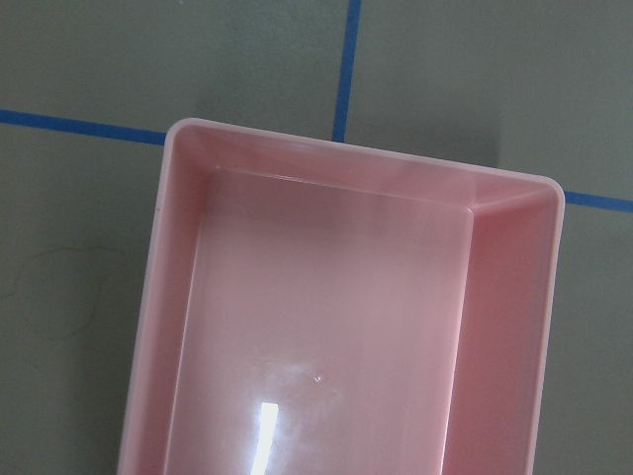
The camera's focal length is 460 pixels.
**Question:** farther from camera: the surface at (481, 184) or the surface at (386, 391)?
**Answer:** The surface at (386, 391)

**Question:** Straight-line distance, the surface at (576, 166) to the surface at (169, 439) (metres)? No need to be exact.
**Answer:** 0.41 m

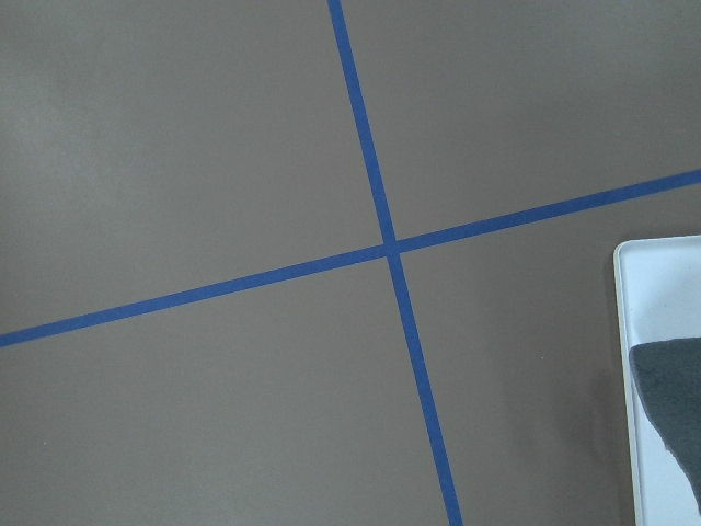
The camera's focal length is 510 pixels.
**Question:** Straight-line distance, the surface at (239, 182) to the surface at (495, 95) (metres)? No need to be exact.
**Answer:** 0.21 m

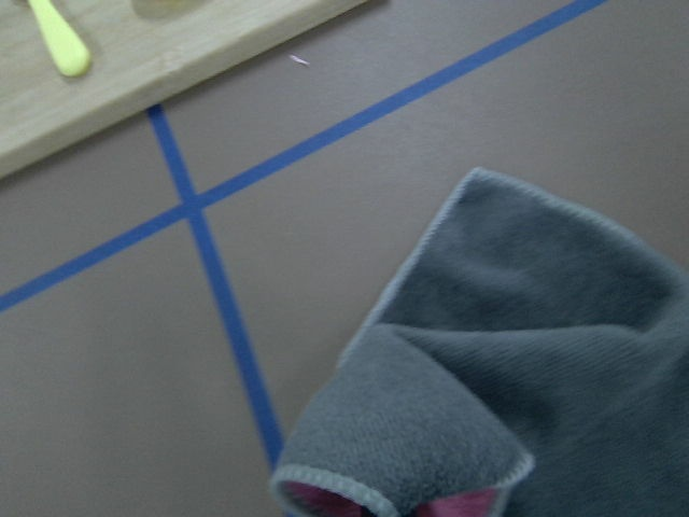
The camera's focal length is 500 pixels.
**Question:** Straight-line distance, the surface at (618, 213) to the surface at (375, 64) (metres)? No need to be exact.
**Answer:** 0.16 m

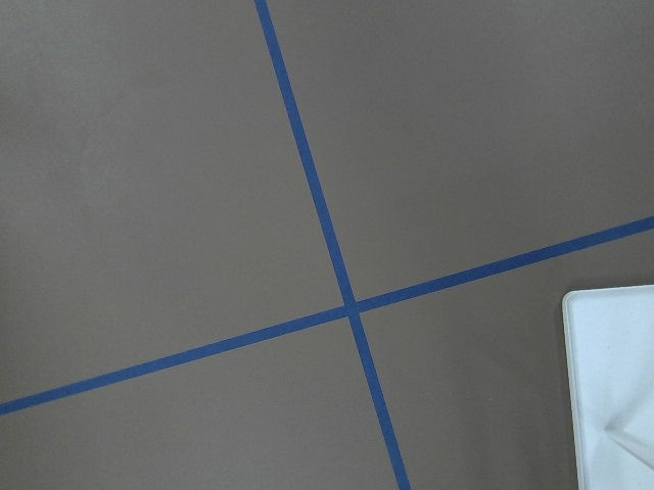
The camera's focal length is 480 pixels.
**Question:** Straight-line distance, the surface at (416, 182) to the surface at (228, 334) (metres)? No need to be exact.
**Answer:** 0.21 m

